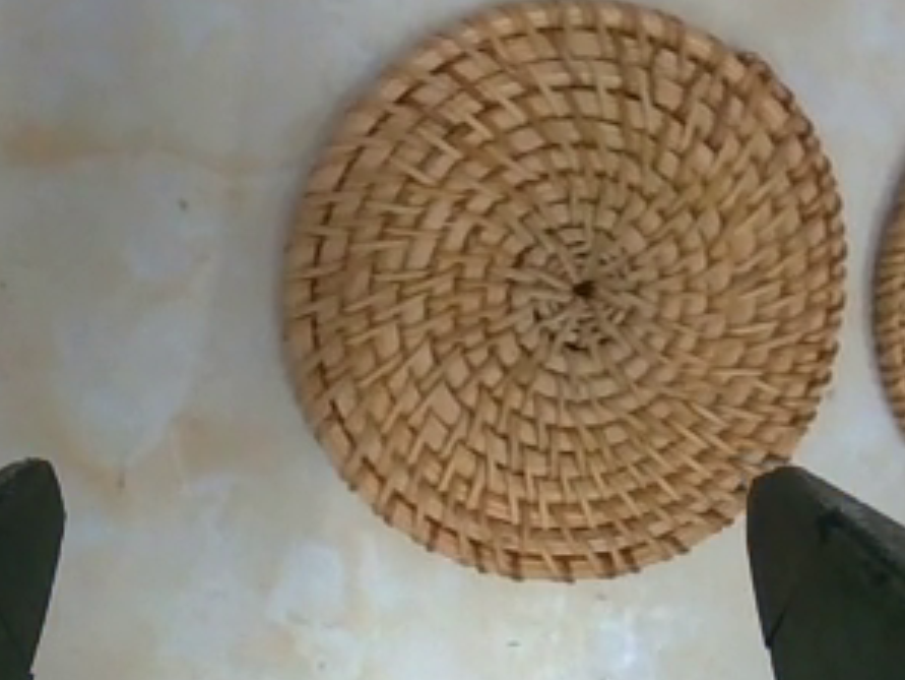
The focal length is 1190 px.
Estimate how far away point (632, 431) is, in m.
0.223
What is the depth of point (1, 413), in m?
0.208
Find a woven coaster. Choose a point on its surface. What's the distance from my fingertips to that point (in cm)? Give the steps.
Where the fingertips would meet: pixel (404, 500), depth ≈ 14.9 cm
Woven coaster: pixel (568, 245), depth ≈ 21.5 cm
Ahead = object depth - fingertip depth = 21.5 - 14.9 = 6.6 cm
Right of the fingertips ≈ 3.0 cm
Down from the fingertips ≈ -3.7 cm
Total distance = √(ahead² + right² + down²) = √(6.6² + 3.0² + (-3.7)²) = 8.1 cm
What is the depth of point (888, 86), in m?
0.225
